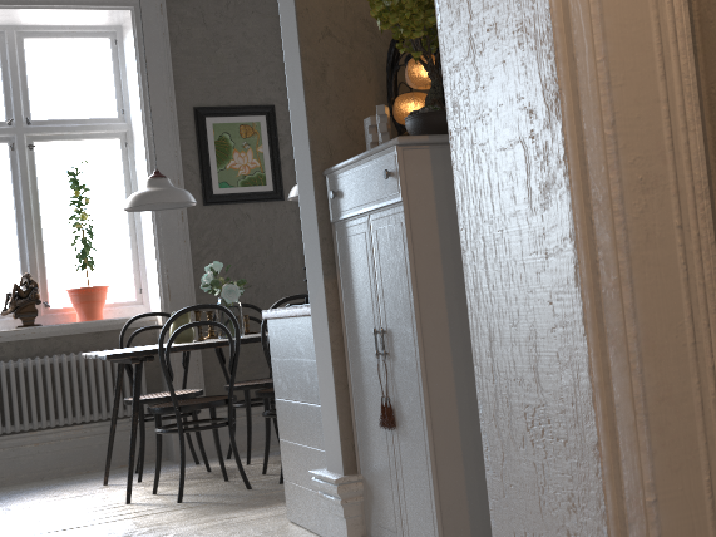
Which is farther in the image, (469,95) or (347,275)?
(347,275)

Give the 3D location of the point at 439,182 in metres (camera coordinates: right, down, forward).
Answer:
(0.23, -0.24, 3.12)

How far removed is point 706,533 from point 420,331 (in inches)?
62.5

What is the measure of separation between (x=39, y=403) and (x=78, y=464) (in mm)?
438

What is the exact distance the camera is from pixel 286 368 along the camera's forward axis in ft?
14.3

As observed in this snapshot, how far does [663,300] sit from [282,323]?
9.56 feet

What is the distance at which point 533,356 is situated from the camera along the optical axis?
65.0 inches

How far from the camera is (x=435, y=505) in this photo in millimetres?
3055

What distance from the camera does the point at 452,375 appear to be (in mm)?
3093

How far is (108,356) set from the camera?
543 cm

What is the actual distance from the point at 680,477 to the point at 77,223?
589 cm

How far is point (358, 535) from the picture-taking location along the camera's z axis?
363 centimetres

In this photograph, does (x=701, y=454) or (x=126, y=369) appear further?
(x=126, y=369)

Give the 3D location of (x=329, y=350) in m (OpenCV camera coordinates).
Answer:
(-0.09, 0.27, 3.68)

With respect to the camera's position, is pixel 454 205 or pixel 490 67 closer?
pixel 490 67

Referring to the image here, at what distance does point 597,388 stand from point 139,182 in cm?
593

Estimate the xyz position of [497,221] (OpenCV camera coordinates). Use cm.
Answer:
(22, -7, 172)

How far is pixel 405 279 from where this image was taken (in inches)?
123

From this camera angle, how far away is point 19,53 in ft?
23.2

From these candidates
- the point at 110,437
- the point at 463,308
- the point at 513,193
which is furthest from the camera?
the point at 110,437

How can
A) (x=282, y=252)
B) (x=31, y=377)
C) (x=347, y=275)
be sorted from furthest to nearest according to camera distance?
(x=282, y=252)
(x=31, y=377)
(x=347, y=275)

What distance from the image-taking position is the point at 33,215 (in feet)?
23.0

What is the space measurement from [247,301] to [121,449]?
118 centimetres
